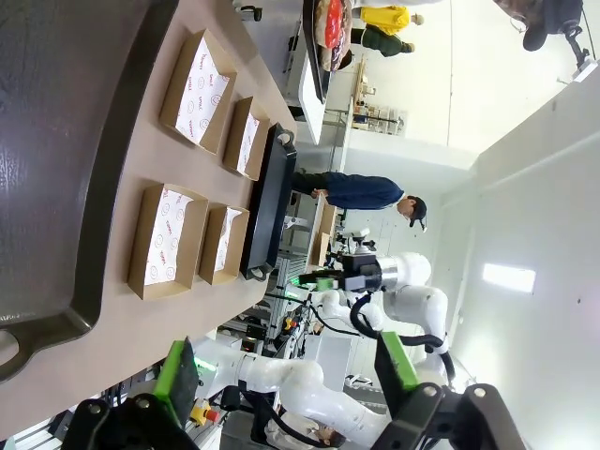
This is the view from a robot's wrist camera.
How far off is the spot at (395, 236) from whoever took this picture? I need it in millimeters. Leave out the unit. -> 4932
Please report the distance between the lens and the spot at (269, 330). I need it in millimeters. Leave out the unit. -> 2433
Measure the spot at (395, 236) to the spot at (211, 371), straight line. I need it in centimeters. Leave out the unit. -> 437.3
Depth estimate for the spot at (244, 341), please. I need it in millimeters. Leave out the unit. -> 2575
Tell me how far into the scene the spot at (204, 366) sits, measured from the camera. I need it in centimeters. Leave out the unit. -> 90.5
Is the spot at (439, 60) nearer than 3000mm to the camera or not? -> no
